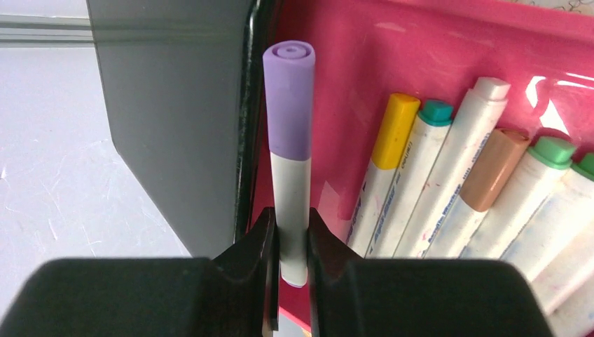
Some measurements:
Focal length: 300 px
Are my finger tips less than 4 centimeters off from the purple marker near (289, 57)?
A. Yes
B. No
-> B. No
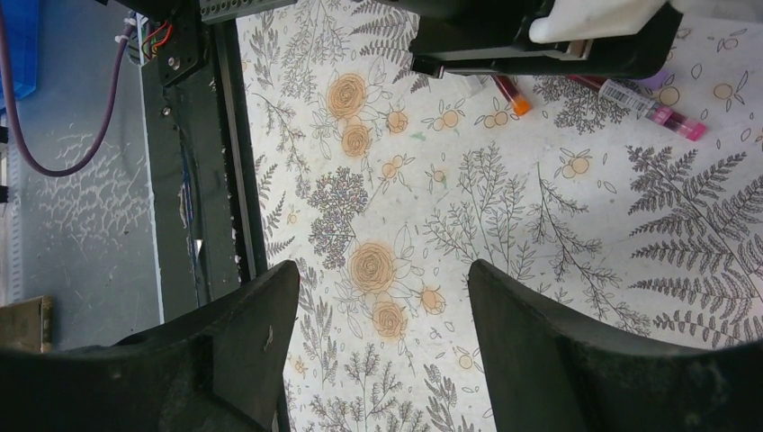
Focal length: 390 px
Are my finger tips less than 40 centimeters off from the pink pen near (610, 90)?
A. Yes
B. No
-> A. Yes
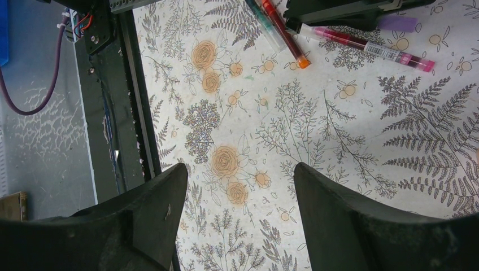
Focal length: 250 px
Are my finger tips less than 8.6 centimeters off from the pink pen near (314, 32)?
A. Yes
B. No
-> B. No
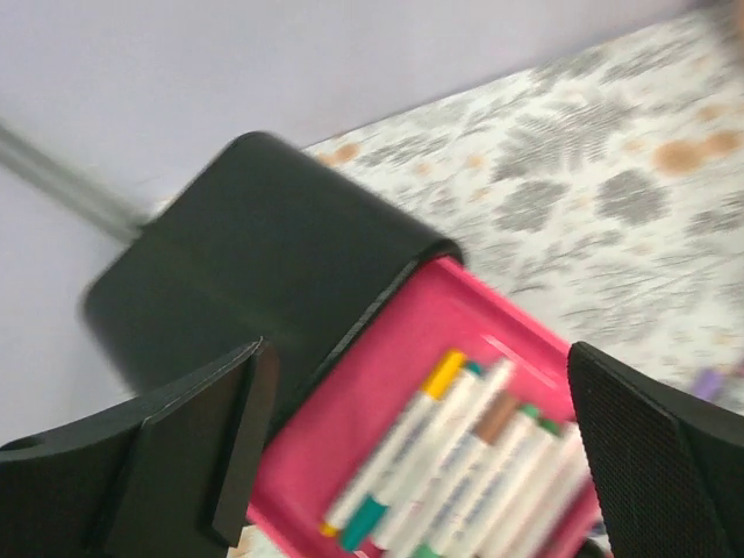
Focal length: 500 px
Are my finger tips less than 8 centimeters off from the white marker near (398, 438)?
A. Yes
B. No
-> B. No
